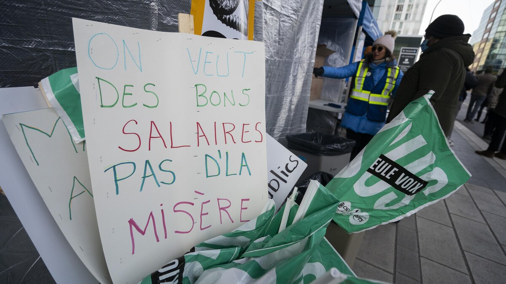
width of the handwritten protest sign at [170, 140]?
a) 0.2 meters b) 0.6 meters c) 0.3 meters d) 0.4 meters
b
Tell me the distance from the viewpoint to the blue jacket sleeve at [340, 71].
a) 1.3 meters b) 2.5 meters
b
Estimate how far from the lens the handwritten protest sign at [170, 140] is.
a) 1.5 meters b) 2.4 meters c) 0.9 meters d) 0.6 meters
c
